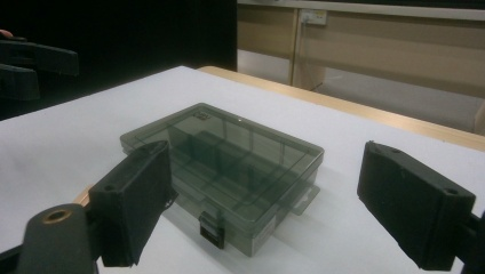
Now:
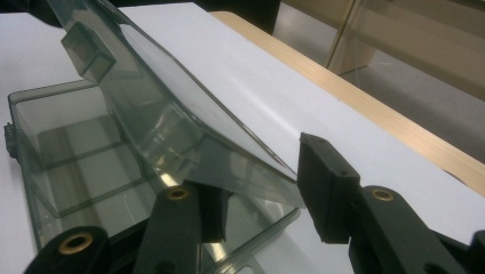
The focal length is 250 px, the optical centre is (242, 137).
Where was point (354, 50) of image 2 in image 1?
[308, 73]
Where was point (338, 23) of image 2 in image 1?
[288, 54]
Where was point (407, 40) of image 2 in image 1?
[348, 54]
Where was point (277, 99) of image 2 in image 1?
[275, 113]
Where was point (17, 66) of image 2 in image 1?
[89, 135]
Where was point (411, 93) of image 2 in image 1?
[366, 95]
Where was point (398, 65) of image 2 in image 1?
[348, 76]
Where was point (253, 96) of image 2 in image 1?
[258, 115]
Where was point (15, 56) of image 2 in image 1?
[83, 130]
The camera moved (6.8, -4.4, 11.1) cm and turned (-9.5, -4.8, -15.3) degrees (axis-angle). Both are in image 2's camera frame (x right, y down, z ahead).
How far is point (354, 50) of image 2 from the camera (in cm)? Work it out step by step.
In image 1: (308, 73)
Lens distortion: small
Corrected for the turn = (308, 73) rotated by (9.5, 4.8, 15.3) degrees = (357, 49)
Parallax in x = 357 − 354 = 3 px, too small to triangulate
Estimated depth ≈ 168.3 cm
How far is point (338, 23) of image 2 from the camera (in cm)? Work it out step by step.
In image 1: (288, 54)
Lens distortion: small
Corrected for the turn = (288, 54) rotated by (9.5, 4.8, 15.3) degrees = (342, 23)
Parallax in x = 342 − 338 = 4 px, too small to triangulate
Estimated depth ≈ 153.9 cm
